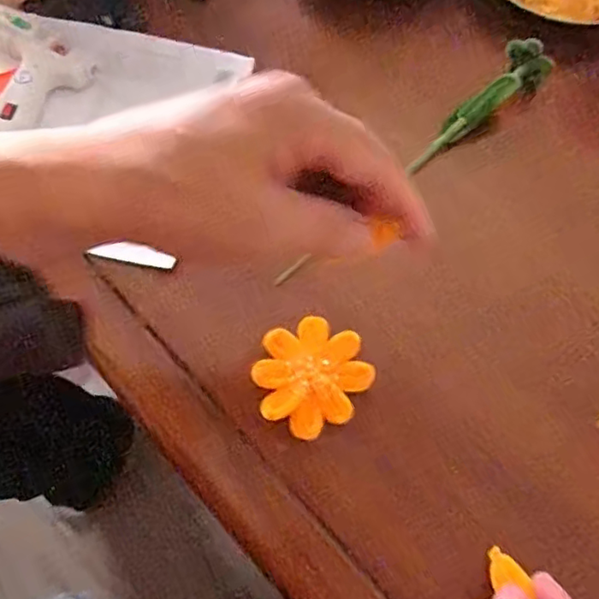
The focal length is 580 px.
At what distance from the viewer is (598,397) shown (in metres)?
0.395

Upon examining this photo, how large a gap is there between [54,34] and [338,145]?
39.3cm

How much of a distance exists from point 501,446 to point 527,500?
0.037 metres

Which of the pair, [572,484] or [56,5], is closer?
[572,484]

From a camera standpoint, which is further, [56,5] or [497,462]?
[56,5]

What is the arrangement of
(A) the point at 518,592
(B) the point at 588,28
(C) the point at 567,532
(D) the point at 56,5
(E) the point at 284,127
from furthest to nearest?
(D) the point at 56,5, (B) the point at 588,28, (C) the point at 567,532, (A) the point at 518,592, (E) the point at 284,127

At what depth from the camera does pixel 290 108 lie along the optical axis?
0.723 ft

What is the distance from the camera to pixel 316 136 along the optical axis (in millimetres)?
226

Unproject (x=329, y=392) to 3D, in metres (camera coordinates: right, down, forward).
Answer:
(0.020, 0.062, 0.384)

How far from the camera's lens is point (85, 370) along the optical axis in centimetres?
78.4

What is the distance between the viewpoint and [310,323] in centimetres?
40.4

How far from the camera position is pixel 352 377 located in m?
0.386

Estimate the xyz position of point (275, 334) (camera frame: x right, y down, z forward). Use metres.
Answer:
(-0.016, 0.024, 0.400)

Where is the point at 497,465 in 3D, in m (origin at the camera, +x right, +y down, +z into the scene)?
(0.132, 0.111, 0.386)

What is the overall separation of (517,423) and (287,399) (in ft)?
0.521

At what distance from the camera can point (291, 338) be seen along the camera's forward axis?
1.307ft

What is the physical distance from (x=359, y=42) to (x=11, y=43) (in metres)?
0.323

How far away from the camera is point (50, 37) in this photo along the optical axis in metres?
0.496

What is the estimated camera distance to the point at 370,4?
56.5 cm

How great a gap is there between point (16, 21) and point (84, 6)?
83mm

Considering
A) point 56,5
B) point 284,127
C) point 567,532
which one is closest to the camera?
point 284,127

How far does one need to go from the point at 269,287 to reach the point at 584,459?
24.2 centimetres

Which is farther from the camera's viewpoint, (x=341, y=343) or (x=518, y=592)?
(x=341, y=343)
